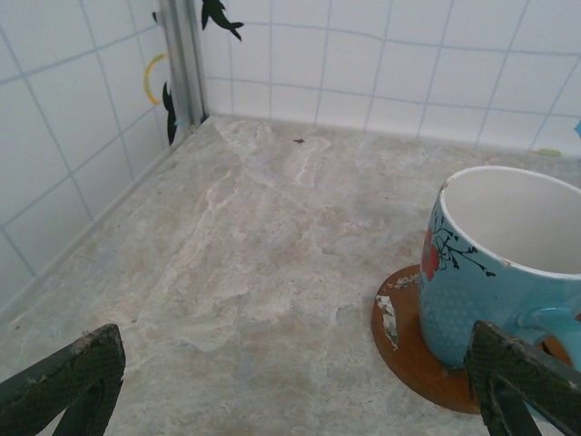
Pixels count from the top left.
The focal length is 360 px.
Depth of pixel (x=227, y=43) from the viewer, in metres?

0.493 m

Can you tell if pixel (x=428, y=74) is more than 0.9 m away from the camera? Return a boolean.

False

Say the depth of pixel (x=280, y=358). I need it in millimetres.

234 mm

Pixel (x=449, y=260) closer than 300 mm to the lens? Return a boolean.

True

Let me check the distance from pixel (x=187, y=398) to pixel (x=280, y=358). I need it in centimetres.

6.1 cm

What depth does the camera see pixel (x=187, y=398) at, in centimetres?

21.4 cm

